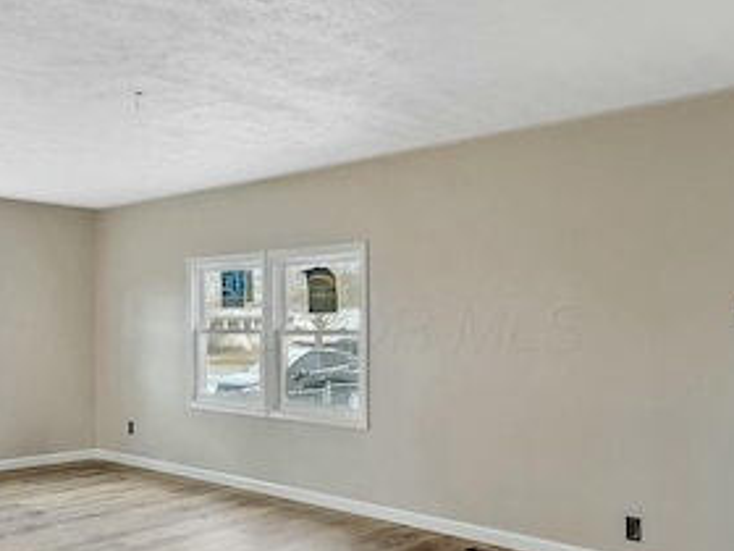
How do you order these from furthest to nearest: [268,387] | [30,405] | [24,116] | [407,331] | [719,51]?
1. [30,405]
2. [268,387]
3. [407,331]
4. [24,116]
5. [719,51]

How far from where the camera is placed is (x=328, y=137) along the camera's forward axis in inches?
179

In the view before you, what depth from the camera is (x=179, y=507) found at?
5363 millimetres

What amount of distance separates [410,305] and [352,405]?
96 centimetres

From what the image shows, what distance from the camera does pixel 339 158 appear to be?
202 inches

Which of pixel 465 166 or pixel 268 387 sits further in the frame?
pixel 268 387

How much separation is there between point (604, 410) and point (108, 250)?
5.28 metres

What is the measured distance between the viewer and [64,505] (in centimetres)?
549

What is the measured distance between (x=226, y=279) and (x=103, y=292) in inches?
69.0

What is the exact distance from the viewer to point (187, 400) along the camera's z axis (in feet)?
21.3

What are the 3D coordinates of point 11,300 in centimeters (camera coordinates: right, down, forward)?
(-323, 26, 696)

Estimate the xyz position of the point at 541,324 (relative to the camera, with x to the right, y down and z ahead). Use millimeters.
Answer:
(1024, 294, 4200)

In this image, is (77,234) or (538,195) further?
(77,234)

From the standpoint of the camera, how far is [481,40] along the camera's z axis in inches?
118

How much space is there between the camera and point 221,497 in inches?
223

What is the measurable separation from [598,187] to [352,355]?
7.38ft

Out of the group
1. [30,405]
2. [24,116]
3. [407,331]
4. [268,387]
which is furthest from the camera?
[30,405]

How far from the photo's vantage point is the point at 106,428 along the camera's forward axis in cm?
734

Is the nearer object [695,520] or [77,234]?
[695,520]

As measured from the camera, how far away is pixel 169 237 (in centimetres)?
677

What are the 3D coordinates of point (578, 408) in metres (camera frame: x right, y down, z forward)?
(1.19, 0.75, 4.01)

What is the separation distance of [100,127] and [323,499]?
9.61 feet

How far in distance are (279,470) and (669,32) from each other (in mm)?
4181
